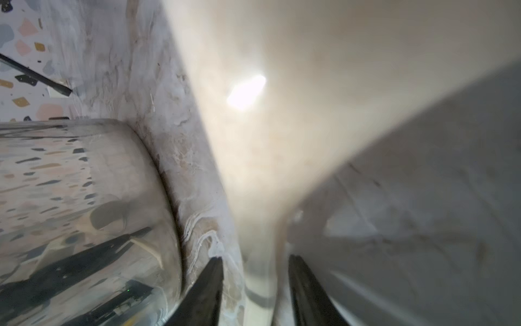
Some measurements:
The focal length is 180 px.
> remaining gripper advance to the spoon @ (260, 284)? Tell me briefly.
Close to 1.1 cm.
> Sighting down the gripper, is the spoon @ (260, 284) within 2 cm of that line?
No.
